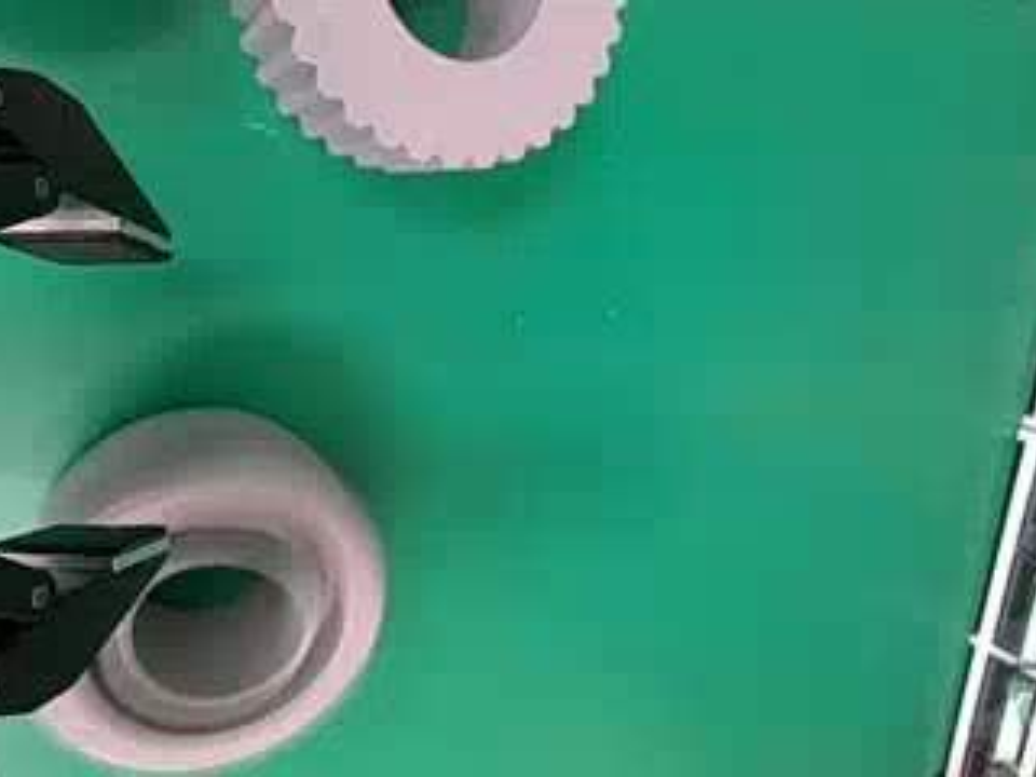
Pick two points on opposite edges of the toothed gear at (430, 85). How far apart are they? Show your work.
True size ≈ 9.5 cm
Edges: (267, 85), (594, 85)
Apparent size = 594 - 267 = 327 px
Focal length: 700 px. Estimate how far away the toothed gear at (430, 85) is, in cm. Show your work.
Depth = focal length * true size / apparent size = 700 * 9.5 / 327 = 20.3 cm
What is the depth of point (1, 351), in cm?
19.9
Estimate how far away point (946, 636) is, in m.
0.490
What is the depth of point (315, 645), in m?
0.228
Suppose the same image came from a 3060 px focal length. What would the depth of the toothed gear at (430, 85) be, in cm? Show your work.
Depth = focal length * true size / apparent size = 3060 * 9.5 / 327 = 88.9 cm
